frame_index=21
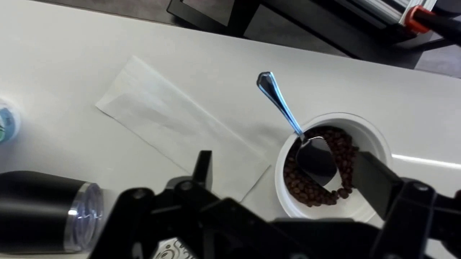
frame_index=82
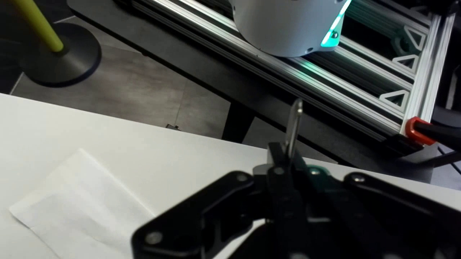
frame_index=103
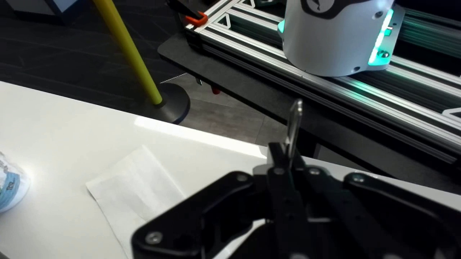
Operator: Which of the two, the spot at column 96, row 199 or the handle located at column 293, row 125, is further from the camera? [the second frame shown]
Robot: the spot at column 96, row 199
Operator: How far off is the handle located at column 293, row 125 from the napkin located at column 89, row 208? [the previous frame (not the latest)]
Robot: 22.6cm
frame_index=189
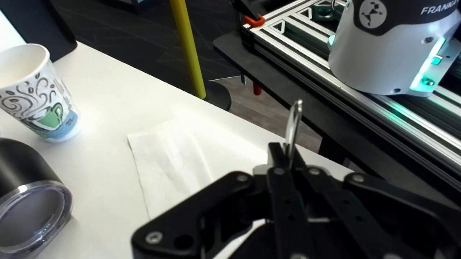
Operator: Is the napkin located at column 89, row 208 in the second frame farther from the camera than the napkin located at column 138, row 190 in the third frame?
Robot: no
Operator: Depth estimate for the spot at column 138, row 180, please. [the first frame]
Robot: 36.3cm
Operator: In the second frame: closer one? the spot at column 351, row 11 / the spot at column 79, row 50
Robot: the spot at column 351, row 11
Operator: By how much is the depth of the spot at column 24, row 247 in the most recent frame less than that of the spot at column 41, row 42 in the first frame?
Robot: 6.8cm
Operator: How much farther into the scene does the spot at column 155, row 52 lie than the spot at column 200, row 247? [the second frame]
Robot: 30.9cm
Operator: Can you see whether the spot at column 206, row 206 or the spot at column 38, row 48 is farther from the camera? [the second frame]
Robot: the spot at column 38, row 48
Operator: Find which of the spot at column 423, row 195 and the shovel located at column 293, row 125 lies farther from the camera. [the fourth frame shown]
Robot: the spot at column 423, row 195
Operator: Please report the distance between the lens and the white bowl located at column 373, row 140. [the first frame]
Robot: 33.2cm
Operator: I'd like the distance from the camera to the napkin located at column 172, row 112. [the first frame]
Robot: 35.7cm
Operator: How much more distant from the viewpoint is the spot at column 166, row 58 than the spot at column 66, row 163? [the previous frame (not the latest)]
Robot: 18.3cm
